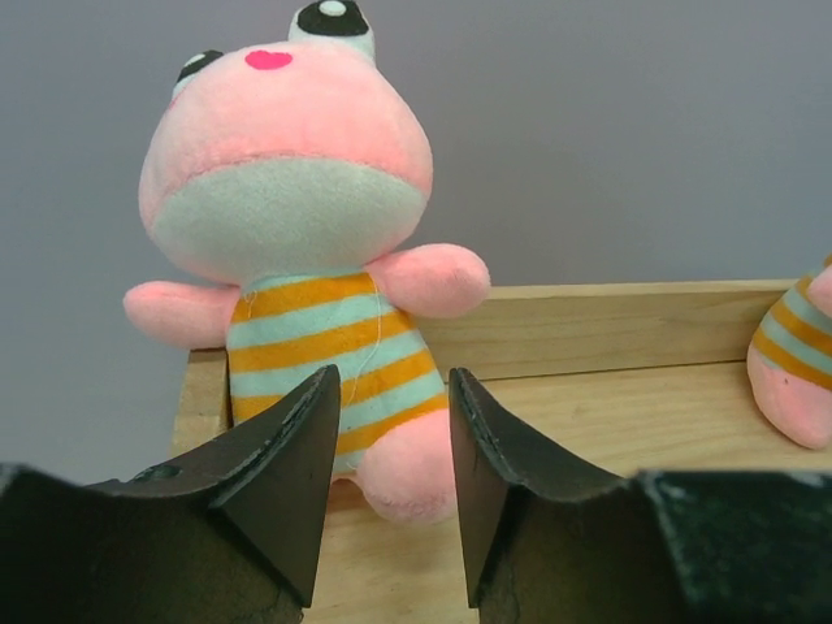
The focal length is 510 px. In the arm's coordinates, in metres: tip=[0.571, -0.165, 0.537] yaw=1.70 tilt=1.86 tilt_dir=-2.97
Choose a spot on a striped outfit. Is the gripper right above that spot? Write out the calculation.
Striped outfit: pixel (295, 325)
Going straight down, the gripper lands at: (382, 480)
Gap right in the image ≈ -0.036 m
Gap up in the image ≈ 0.032 m
Image right, in the arm's axes = (cos(yaw), sin(yaw)) = (cos(1.70), sin(1.70)) = (-0.129, 0.992)
Image up, in the arm's axes = (-sin(yaw), cos(yaw)) = (-0.992, -0.129)
Move = gap right · image right + gap up · image up = -0.036 · (-0.129, 0.992) + 0.032 · (-0.992, -0.129) = (-0.027, -0.040) m
Goal = tip + move = (0.571, -0.165) + (-0.027, -0.040) = (0.544, -0.205) m
Distance to move = √((-0.027)² + (-0.040)²) = 0.048 m
Lined up (within 0.02 m)? 0.048 ≥ 0.02, so no
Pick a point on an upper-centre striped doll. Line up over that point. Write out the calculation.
Upper-centre striped doll: pixel (287, 174)
Going straight down, the gripper lands at: (382, 480)
Gap right in the image ≈ -0.041 m
Gap up in the image ≈ 0.045 m
Image right, in the arm's axes = (cos(yaw), sin(yaw)) = (cos(1.70), sin(1.70)) = (-0.129, 0.992)
Image up, in the arm's axes = (-sin(yaw), cos(yaw)) = (-0.992, -0.129)
Move = gap right · image right + gap up · image up = -0.041 · (-0.129, 0.992) + 0.045 · (-0.992, -0.129) = (-0.039, -0.046) m
Goal = tip + move = (0.571, -0.165) + (-0.039, -0.046) = (0.532, -0.211) m
Distance to move = √((-0.039)² + (-0.046)²) = 0.060 m
Lined up already (within 0.02 m)? 0.060 ≥ 0.02, so no
